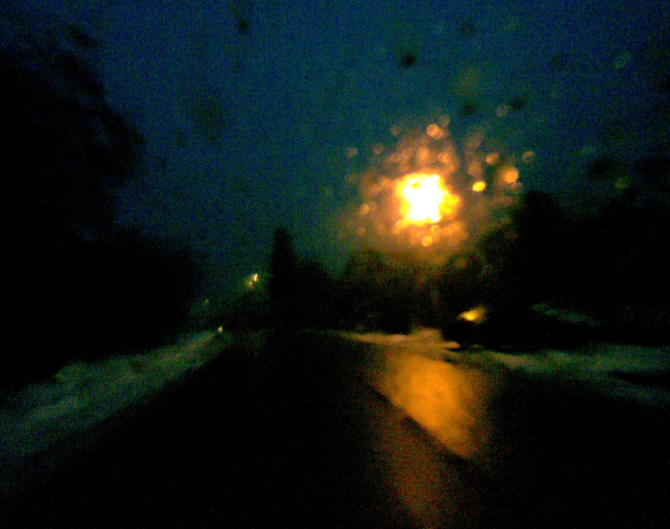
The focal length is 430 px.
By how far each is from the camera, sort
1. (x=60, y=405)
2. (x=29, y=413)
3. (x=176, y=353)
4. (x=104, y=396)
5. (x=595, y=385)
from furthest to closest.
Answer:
(x=176, y=353), (x=595, y=385), (x=104, y=396), (x=60, y=405), (x=29, y=413)

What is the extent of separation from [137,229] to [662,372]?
2861 centimetres

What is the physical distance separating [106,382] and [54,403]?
1839mm

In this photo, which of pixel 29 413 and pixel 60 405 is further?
pixel 60 405

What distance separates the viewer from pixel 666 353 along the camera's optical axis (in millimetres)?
14375

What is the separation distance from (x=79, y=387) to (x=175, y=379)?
2.25m

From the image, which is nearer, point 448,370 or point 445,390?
point 445,390

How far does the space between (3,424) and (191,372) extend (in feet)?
17.2

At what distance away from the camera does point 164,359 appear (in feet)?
44.6

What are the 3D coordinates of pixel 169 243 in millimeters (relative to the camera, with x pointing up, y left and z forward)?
(1032, 7851, 20050)

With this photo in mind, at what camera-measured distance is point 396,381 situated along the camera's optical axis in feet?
31.5

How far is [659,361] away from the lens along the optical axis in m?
12.8

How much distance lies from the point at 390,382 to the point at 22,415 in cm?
704

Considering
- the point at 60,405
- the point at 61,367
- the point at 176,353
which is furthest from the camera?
the point at 176,353

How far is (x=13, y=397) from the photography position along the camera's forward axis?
713 cm

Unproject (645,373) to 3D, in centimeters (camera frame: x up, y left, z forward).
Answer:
(-245, -684, 1025)

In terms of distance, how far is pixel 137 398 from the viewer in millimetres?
7612

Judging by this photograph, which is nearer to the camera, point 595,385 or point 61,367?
point 595,385

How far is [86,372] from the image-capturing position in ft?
31.9

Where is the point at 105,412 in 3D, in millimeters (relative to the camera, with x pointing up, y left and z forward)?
(-2426, 3791, 6556)

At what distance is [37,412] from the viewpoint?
6274 millimetres

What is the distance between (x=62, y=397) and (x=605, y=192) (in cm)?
882

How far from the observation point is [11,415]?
6137mm
